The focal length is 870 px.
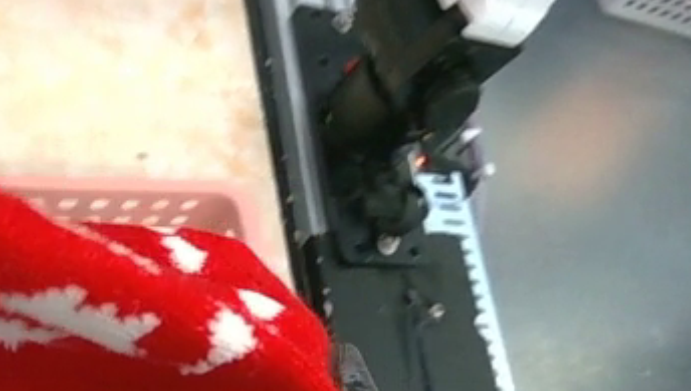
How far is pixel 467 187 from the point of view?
62.7 cm

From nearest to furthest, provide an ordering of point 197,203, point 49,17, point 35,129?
1. point 197,203
2. point 35,129
3. point 49,17

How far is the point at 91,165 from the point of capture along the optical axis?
489 millimetres

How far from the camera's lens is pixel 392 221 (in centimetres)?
55.6

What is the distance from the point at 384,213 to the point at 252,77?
0.416 feet

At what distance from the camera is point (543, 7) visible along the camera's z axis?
465 millimetres

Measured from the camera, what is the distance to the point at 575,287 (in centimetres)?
63.5

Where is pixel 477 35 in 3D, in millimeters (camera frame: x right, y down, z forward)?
(68, -83, 461)

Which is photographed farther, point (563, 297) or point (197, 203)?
point (563, 297)

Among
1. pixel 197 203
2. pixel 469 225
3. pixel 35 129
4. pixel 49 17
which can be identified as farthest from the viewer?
pixel 469 225

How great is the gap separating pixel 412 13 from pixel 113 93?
0.184 meters

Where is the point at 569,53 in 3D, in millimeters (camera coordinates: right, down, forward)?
(193, -123, 770)

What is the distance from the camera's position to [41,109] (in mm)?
491

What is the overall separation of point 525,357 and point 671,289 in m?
0.178

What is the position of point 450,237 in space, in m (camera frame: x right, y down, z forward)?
(0.071, 0.029, 0.594)

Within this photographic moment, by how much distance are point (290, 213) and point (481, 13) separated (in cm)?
18.4

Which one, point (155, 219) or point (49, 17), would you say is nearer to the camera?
point (155, 219)

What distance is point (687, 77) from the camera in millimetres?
851

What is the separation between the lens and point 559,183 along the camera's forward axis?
0.681m

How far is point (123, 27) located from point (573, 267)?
1.175ft

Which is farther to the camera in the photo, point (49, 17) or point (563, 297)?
point (563, 297)

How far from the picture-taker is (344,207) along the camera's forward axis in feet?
1.809

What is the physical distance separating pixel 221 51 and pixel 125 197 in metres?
0.201
